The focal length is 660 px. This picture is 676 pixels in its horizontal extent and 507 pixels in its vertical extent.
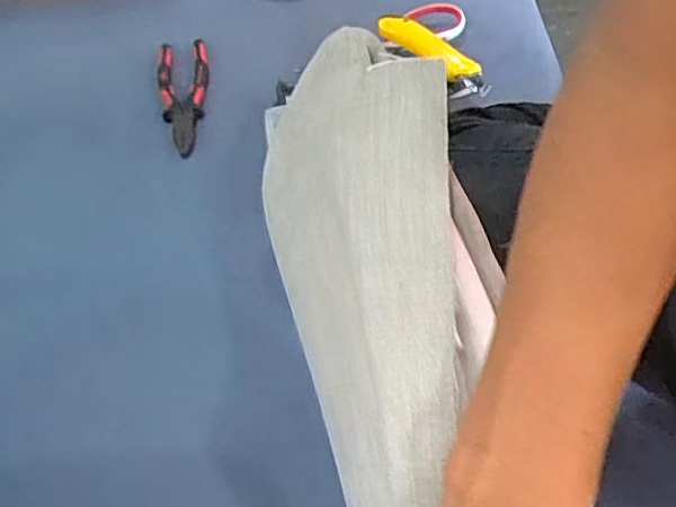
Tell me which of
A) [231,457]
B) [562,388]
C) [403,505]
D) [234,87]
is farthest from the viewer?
[234,87]

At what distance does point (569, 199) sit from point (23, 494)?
0.44m

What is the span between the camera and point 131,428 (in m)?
0.52

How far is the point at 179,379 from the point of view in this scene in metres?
0.54

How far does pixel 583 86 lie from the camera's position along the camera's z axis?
261mm

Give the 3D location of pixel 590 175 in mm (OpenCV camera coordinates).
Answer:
(95, -30, 250)

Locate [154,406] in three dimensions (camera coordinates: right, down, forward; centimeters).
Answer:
(-14.5, 12.1, 52.4)

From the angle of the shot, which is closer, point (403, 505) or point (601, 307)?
point (601, 307)

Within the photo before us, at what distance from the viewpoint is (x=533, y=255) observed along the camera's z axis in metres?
0.26

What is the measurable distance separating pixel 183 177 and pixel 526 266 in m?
0.45

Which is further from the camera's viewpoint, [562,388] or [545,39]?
[545,39]

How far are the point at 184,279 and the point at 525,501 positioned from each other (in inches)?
16.07

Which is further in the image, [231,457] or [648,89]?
[231,457]

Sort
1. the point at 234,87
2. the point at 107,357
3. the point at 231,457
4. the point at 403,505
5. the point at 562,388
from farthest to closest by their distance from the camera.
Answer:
the point at 234,87
the point at 107,357
the point at 231,457
the point at 403,505
the point at 562,388

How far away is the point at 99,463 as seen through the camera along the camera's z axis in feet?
1.64

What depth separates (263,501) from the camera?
1.583 ft

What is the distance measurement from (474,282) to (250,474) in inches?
10.49

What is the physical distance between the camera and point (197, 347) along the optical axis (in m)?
0.55

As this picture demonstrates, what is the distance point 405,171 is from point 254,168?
343mm

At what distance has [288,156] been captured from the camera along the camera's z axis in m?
0.43

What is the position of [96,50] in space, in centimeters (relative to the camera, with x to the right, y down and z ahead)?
(-28.4, -23.9, 78.0)

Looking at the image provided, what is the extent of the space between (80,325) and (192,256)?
111 mm

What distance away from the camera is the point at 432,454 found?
0.947ft
